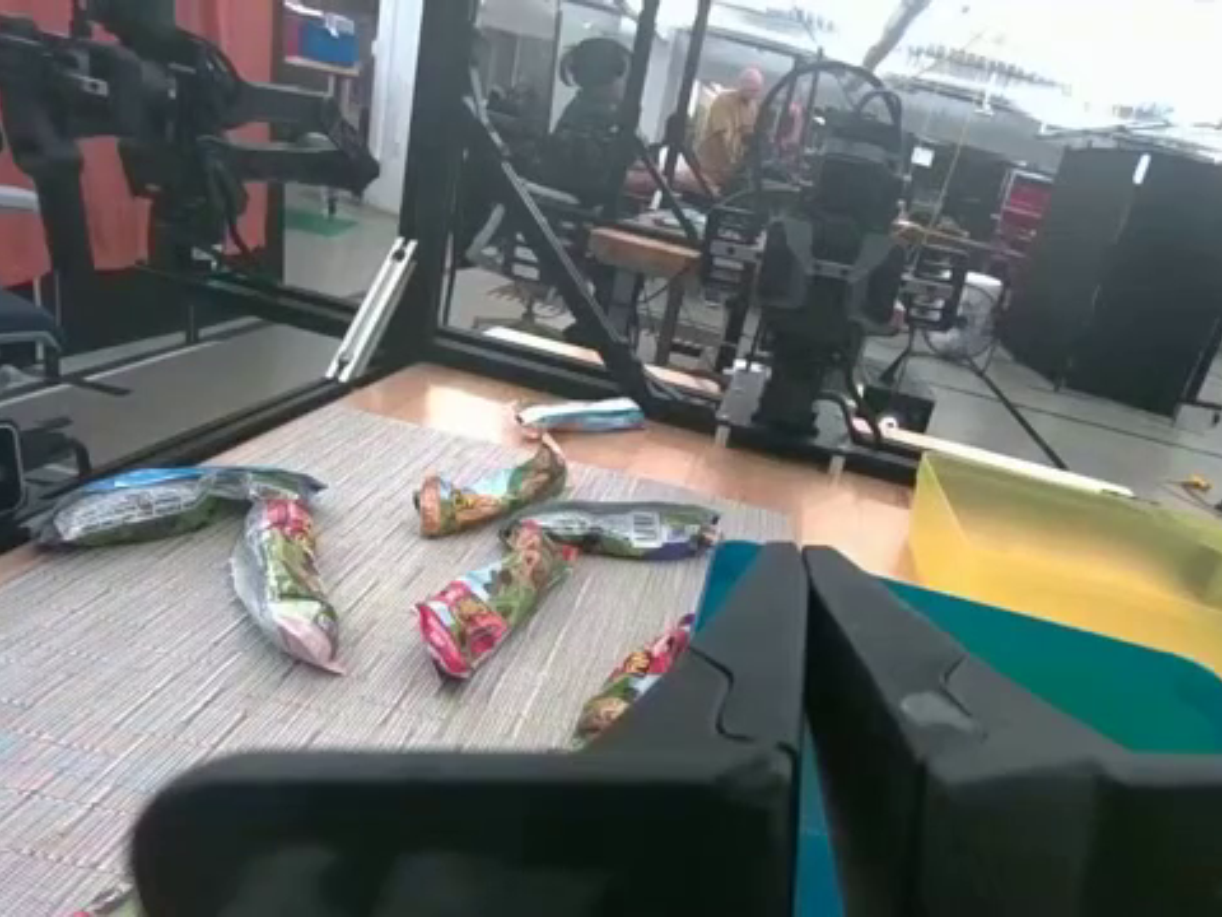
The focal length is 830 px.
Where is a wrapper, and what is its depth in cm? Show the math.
Pixel: (479, 610)
Edge pixels: (472, 574), (521, 626)
Size in the image = √((521 − 472)² + (626 − 574)²) = 71 px
Actual size ≈ 3.5 cm
Depth = focal length × actual size / size in the image = 830 × 3.5 / 71 = 40.9 cm
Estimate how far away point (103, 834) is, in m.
0.259
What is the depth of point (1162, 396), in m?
5.047
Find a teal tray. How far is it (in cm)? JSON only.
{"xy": [1164, 709], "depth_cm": 40.9}
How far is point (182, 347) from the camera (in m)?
2.976
